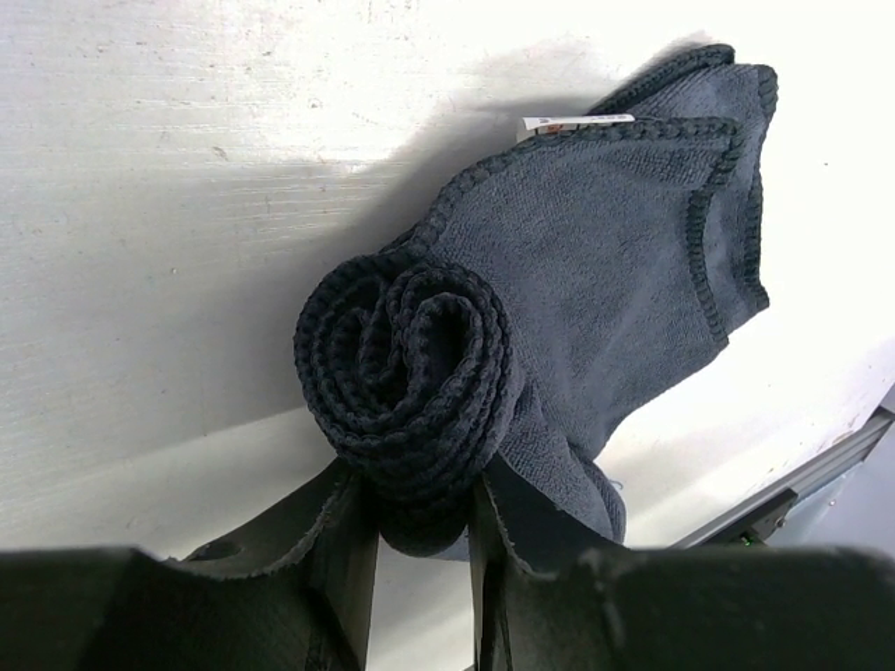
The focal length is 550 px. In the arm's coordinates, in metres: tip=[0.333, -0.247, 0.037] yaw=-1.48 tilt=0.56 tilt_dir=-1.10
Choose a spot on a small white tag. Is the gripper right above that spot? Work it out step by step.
Small white tag: at (533, 125)
Where the gripper would land: (386, 376)
Gap right in the image ≈ 0.043 m
Gap up in the image ≈ 0.069 m
Image right, in the arm's axes = (cos(yaw), sin(yaw)) = (cos(-1.48), sin(-1.48)) = (0.091, -0.996)
Image up, in the arm's axes = (-sin(yaw), cos(yaw)) = (0.996, 0.091)
Move = gap right × image right + gap up × image up = 0.043 × (0.091, -0.996) + 0.069 × (0.996, 0.091) = (0.073, -0.037) m
Goal = tip + move = (0.333, -0.247) + (0.073, -0.037) = (0.406, -0.284) m
Distance to move = √(0.073² + (-0.037)²) = 0.082 m
Lined up (within 0.02 m)? 0.082 ≥ 0.02, so no
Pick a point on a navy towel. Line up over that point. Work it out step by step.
Navy towel: at (579, 271)
Where the gripper would land: (386, 376)
Gap right in the image ≈ 0.061 m
Gap up in the image ≈ 0.025 m
Image right, in the arm's axes = (cos(yaw), sin(yaw)) = (cos(-1.48), sin(-1.48)) = (0.091, -0.996)
Image up, in the arm's axes = (-sin(yaw), cos(yaw)) = (0.996, 0.091)
Move = gap right × image right + gap up × image up = 0.061 × (0.091, -0.996) + 0.025 × (0.996, 0.091) = (0.030, -0.058) m
Goal = tip + move = (0.333, -0.247) + (0.030, -0.058) = (0.363, -0.305) m
Distance to move = √(0.030² + (-0.058)²) = 0.065 m
Lined up before the move (within 0.02 m)? 0.065 ≥ 0.02, so no
